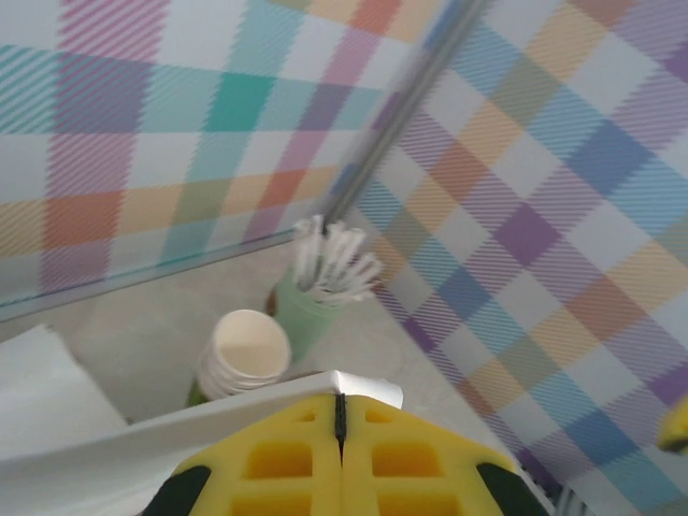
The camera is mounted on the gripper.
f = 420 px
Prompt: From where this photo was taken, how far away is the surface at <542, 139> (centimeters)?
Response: 71.0 centimeters

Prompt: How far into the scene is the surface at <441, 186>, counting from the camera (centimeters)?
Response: 84.3 centimeters

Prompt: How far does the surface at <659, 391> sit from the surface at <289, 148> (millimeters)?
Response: 730 millimeters

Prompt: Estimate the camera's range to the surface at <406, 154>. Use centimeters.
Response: 87.3 centimeters

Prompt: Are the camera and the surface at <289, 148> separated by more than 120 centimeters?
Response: no

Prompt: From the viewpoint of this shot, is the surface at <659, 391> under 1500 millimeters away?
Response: yes

